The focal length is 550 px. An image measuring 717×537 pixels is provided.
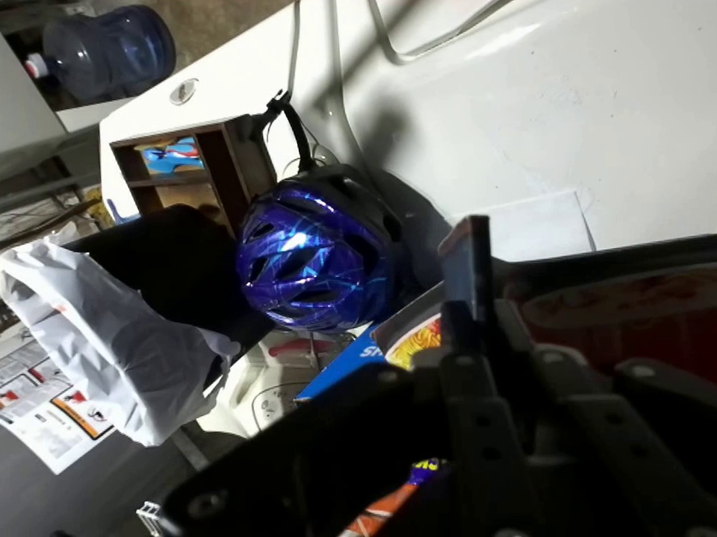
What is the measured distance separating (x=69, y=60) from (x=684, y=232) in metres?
2.108

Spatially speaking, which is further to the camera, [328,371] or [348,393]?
[328,371]

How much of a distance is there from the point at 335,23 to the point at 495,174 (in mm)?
294

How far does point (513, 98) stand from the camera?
1.803 ft

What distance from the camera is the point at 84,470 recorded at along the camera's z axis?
1224 millimetres

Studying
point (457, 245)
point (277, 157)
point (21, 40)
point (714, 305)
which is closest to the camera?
point (457, 245)

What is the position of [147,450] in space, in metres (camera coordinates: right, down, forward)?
(-0.499, 0.432, 1.320)

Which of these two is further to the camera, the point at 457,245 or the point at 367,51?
the point at 367,51

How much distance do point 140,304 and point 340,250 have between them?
28.5 centimetres

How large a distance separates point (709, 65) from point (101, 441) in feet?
4.348

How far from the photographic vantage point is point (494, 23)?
0.543 m

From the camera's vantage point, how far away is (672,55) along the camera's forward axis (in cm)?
45.3

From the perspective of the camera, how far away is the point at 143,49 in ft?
7.010

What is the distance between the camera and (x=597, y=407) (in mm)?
100

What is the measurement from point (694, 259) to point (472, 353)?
0.375 feet

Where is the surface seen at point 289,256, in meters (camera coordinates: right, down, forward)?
(-0.079, -0.013, 0.638)

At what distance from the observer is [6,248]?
205.6 cm

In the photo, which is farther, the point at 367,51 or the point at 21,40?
the point at 21,40

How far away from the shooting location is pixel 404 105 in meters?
0.636

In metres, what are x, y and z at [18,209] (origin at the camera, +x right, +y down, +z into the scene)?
(-1.218, -0.210, 2.024)

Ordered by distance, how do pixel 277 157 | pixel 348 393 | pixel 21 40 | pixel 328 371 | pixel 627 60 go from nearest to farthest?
1. pixel 348 393
2. pixel 627 60
3. pixel 328 371
4. pixel 277 157
5. pixel 21 40

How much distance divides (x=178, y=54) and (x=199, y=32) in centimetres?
17.9

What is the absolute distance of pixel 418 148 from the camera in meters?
0.642
